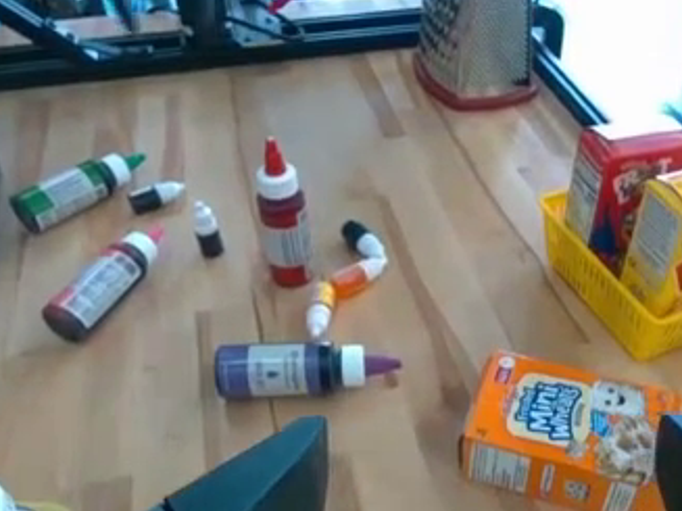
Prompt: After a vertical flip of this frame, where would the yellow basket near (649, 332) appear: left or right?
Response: right

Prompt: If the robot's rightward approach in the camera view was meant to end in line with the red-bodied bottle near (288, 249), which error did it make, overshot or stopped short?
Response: overshot

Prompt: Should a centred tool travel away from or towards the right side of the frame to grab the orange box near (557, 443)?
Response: towards

